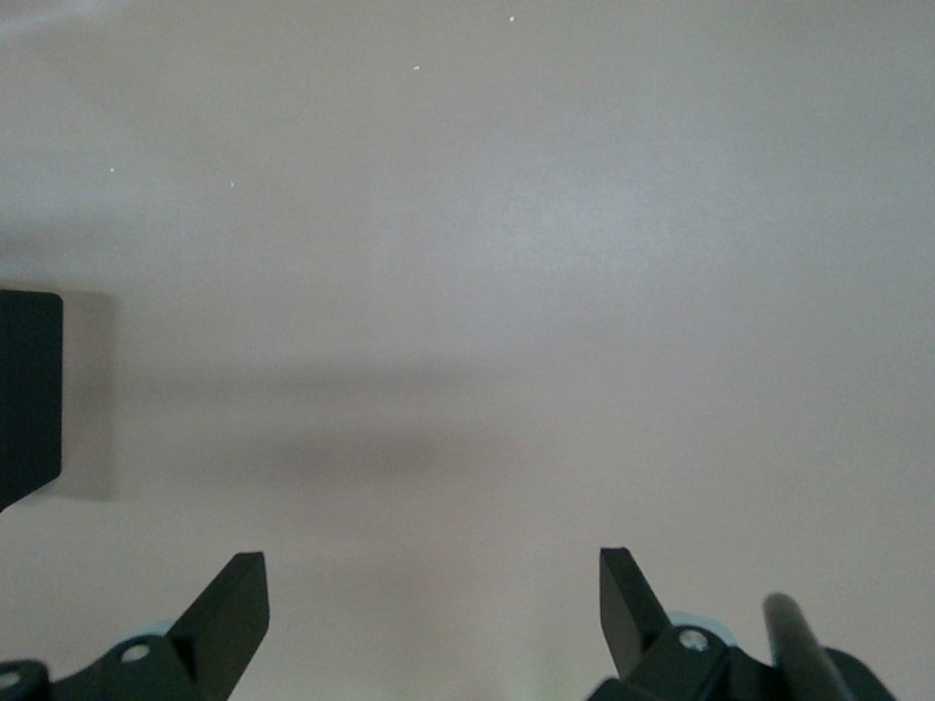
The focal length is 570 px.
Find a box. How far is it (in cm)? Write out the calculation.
Location: (27, 389)
Opposite edges: (32, 291), (32, 492)
Apparent size = 492 − 291 = 201 px
Physical size ≈ 22.3 cm
Depth = focal length × physical size ÷ apparent size = 570 × 22.3 ÷ 201 = 63.2 cm
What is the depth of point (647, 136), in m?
0.606
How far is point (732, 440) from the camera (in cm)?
64.4
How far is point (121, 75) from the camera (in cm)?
62.1
